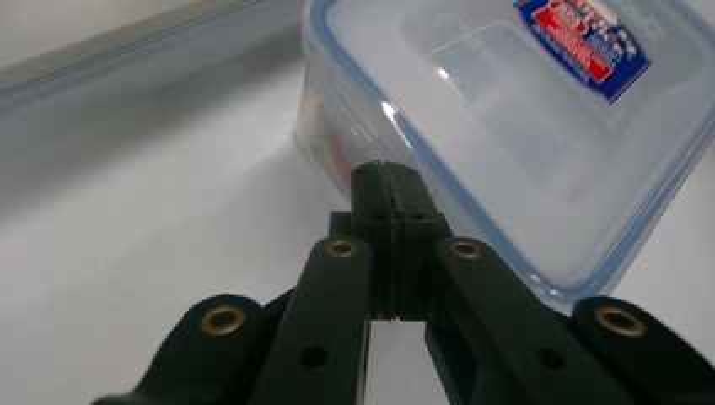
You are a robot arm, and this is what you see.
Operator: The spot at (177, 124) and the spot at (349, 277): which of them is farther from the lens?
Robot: The spot at (177, 124)
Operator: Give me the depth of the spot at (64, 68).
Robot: Around 145 mm
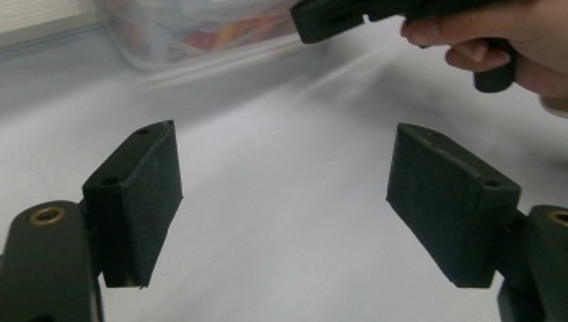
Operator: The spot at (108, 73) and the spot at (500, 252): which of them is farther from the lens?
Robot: The spot at (108, 73)
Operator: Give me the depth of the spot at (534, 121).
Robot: Around 336 mm
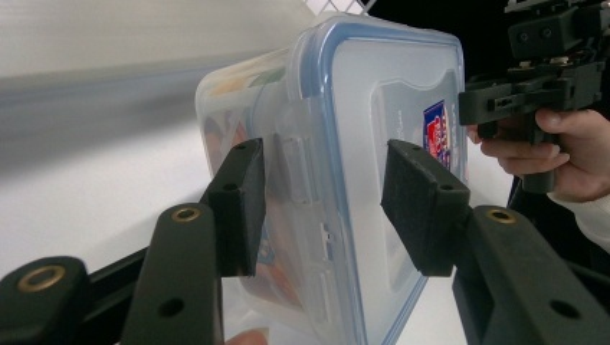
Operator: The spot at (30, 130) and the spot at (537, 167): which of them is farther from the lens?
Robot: The spot at (537, 167)
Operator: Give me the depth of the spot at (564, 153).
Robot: Around 267 mm
